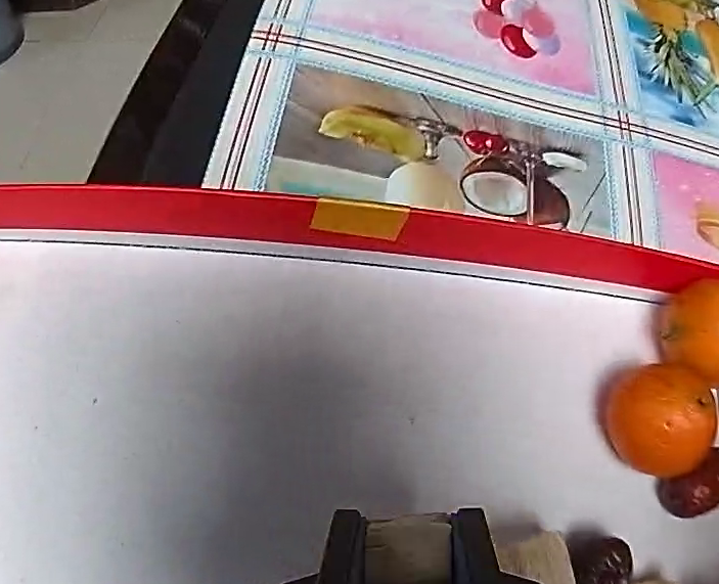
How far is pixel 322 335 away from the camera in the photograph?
0.582ft

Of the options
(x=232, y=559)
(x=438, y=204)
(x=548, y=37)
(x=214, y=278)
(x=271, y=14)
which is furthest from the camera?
(x=548, y=37)

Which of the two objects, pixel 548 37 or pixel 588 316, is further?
pixel 548 37

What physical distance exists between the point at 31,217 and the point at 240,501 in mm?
103

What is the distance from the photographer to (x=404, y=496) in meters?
0.16

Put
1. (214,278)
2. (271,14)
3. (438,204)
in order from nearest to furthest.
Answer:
(214,278) < (438,204) < (271,14)

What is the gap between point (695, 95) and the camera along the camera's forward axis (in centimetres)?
25.7

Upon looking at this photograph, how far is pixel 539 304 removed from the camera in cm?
19.1

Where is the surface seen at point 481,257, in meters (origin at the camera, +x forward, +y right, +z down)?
(0.185, 0.036, -0.011)

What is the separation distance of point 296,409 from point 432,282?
5.6cm

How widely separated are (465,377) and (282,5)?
165 mm

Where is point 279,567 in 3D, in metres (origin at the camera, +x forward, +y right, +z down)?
(0.150, -0.021, 0.070)

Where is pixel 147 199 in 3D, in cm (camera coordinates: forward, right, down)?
(16.5, -5.8, -2.6)

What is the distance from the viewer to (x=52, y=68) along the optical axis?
1.19m

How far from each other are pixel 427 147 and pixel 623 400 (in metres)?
0.11

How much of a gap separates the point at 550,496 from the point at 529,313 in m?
0.06

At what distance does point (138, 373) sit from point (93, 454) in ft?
0.08

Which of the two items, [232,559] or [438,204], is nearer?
[232,559]

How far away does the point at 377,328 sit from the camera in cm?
18.0

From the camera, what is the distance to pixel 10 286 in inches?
6.70

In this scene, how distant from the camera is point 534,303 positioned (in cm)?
19.1

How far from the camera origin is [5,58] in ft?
3.92

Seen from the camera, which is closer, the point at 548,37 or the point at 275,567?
the point at 275,567
